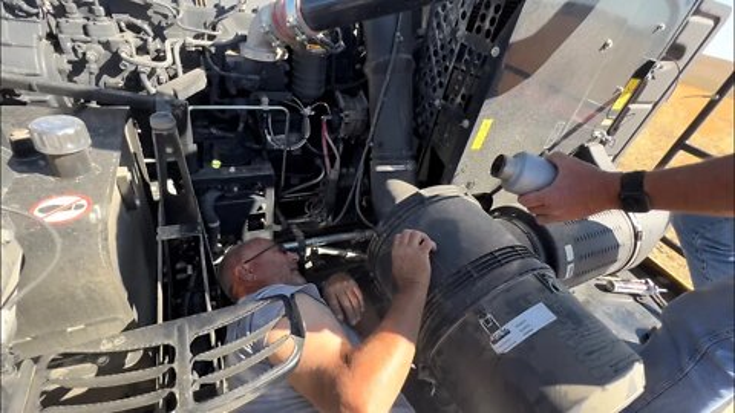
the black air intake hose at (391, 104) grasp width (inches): 4.6
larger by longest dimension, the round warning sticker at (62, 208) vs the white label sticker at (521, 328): white label sticker
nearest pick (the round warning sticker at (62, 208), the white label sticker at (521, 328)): round warning sticker
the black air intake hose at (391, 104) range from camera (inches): 62.7
